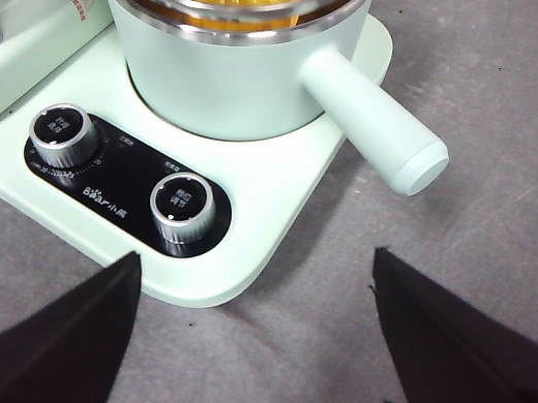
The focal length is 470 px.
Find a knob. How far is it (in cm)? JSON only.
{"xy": [62, 131], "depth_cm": 26.3}
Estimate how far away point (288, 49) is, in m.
0.231
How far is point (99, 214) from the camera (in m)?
0.257
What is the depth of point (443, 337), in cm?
8.3
